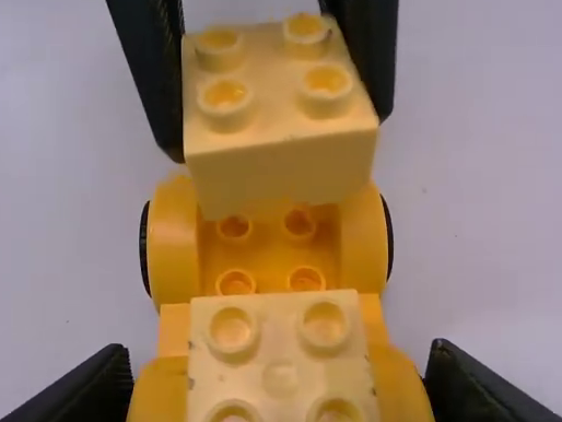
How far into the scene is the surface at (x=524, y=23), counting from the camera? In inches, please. ~7.9 in.
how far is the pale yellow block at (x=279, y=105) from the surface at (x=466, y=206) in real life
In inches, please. ~3.7 in.
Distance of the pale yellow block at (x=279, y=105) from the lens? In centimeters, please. ~7.4 cm.
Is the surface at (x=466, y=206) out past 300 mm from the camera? No.
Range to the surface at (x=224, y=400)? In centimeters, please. ~6.9 cm.
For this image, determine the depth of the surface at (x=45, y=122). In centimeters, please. ~15.6 cm.
